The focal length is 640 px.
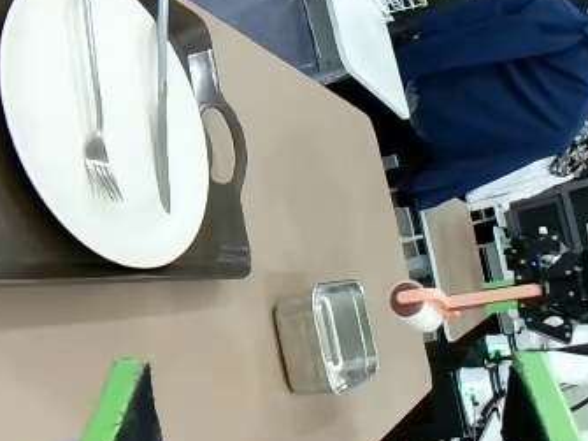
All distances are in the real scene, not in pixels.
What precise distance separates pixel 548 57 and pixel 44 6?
166.2cm

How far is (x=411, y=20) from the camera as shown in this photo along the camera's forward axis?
78.30 inches

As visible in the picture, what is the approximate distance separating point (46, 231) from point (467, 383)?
6.563 feet

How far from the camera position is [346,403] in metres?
0.834

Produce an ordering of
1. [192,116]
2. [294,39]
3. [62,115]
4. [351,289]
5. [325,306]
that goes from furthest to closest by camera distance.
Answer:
[294,39], [351,289], [325,306], [192,116], [62,115]

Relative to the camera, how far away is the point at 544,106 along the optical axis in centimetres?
178.1

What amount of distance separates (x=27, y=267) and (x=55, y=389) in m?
0.083

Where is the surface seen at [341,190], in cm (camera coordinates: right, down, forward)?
(7.7, -4.8, 103.3)

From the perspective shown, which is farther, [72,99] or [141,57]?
[141,57]

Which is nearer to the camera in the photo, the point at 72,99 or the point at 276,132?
the point at 72,99

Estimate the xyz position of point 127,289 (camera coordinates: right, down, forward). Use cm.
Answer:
(-13.3, 5.5, 49.5)

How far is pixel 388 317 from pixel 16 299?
0.806m

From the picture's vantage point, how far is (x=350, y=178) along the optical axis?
1.087 metres

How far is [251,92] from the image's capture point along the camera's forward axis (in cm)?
80.5

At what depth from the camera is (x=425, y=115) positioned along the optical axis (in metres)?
1.940

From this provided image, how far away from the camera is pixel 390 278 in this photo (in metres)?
1.162

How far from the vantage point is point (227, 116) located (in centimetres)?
67.3

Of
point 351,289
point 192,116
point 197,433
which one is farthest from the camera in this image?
point 351,289

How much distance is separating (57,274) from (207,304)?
0.201 m

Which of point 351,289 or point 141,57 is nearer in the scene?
point 141,57

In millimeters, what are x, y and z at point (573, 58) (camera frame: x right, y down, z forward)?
(829, -478, 1733)

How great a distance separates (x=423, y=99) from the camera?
1.944m

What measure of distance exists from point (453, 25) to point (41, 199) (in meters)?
1.716
